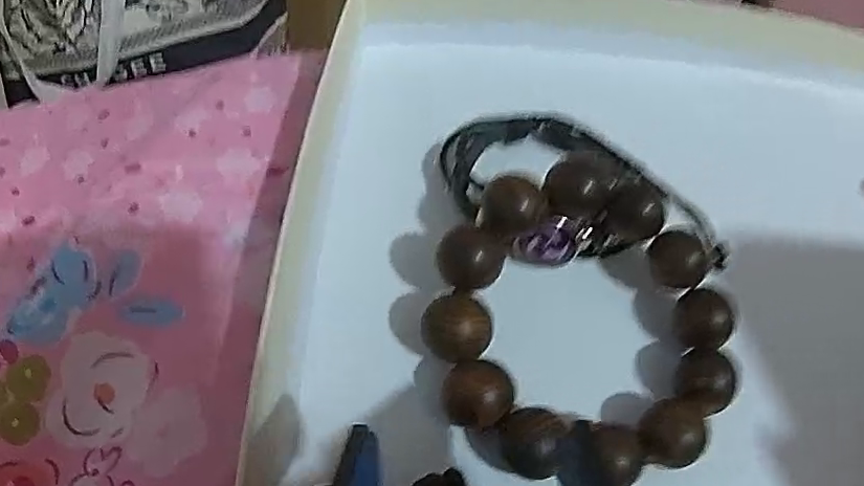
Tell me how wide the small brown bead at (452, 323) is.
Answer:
0.02 meters
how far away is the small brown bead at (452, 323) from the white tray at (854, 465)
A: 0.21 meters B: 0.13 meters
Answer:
B
